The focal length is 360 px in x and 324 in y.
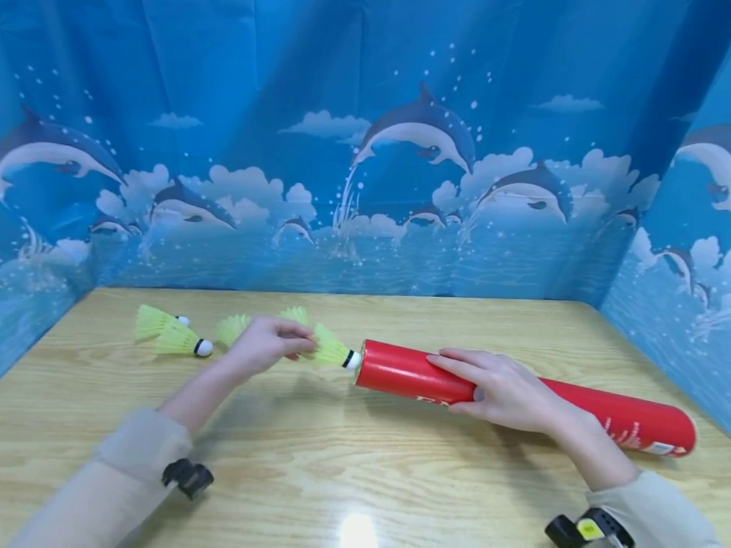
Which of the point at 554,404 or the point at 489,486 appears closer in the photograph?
the point at 554,404

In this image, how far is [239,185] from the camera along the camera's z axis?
565mm

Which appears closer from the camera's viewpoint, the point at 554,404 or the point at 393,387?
the point at 554,404

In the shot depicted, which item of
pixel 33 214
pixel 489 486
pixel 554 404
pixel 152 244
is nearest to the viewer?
pixel 554 404

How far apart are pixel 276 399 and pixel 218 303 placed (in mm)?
270

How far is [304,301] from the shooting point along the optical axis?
0.697 m

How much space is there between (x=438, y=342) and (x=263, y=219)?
37.9 centimetres

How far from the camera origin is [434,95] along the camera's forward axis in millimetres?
513

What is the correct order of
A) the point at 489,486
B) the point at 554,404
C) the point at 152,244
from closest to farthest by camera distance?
the point at 554,404 < the point at 489,486 < the point at 152,244

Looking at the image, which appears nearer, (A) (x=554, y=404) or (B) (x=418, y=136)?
(A) (x=554, y=404)

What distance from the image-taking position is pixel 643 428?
1.485 feet

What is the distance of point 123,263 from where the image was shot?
62.8 cm

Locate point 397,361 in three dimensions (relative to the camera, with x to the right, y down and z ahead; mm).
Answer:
(37, 117, 442)

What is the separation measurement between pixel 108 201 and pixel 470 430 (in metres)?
0.690

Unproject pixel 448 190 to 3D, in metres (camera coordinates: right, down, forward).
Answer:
(0.135, -0.153, 0.616)

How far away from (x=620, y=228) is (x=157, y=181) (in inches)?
31.84

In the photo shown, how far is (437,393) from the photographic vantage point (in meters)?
0.446

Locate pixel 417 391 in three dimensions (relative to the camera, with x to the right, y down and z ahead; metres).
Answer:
(0.061, 0.157, 0.443)

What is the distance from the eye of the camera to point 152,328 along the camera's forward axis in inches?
20.54

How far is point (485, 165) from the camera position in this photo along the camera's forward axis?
2.002 feet

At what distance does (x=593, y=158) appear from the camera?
0.603 m

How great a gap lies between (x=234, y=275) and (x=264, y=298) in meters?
0.082

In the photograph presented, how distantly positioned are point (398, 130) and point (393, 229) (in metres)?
0.179
